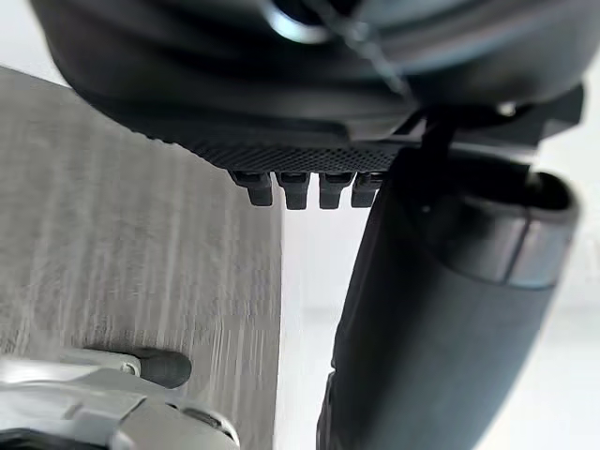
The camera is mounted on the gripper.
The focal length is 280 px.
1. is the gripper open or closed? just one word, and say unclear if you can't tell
unclear
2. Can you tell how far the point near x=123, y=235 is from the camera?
55.3 cm
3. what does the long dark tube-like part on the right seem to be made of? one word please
plastic
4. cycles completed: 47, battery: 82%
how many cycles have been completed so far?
47 cycles
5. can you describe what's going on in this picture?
this is a close-up from a robot's wrist or gripper camera, with big dark parts filling the top and right of the view. behind them there's a grey, streaky surface on the left and a bright white area on the right. a light grey and white piece of equipment pokes in at the bottom left.
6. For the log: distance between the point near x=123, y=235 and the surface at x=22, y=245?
14.9 cm
